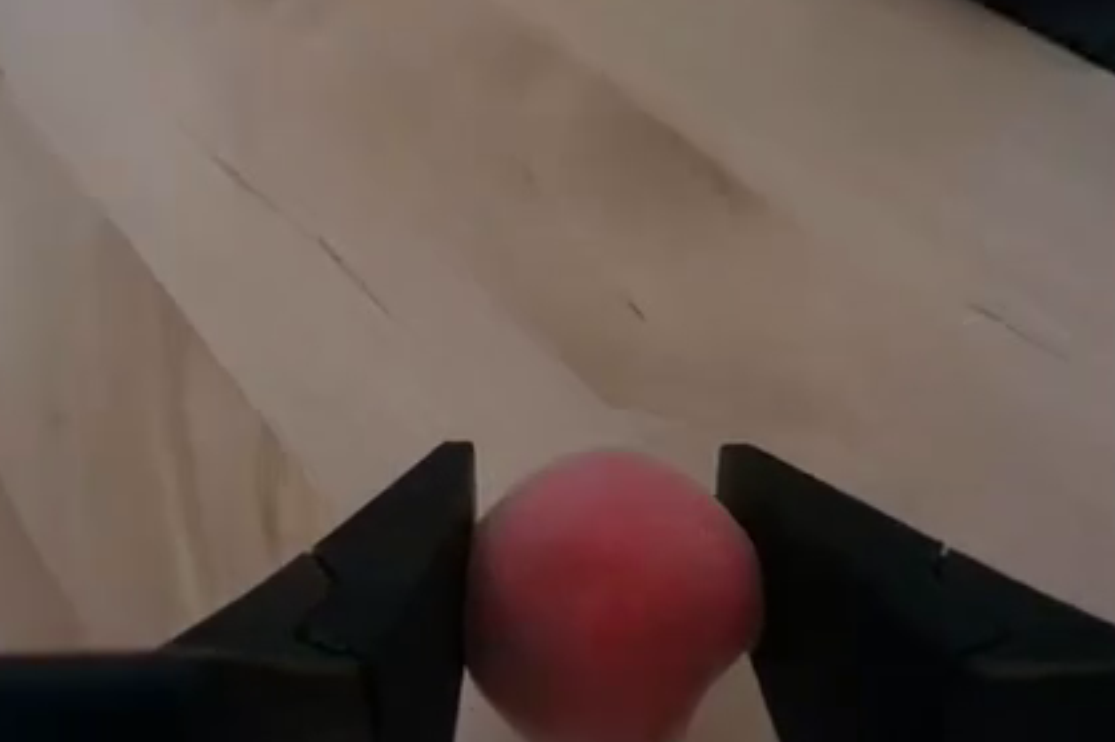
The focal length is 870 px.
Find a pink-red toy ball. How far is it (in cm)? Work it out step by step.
Location: (613, 602)
Edge pixels: (508, 722), (695, 483)
Size in pixels = √((695 - 508)² + (722 - 483)²) = 303 px
True size ≈ 3.3 cm
Depth = focal length × true size / size in pixels = 870 × 3.3 / 303 = 9.5 cm
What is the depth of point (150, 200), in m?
0.190
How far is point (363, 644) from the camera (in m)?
0.061
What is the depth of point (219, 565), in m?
0.150
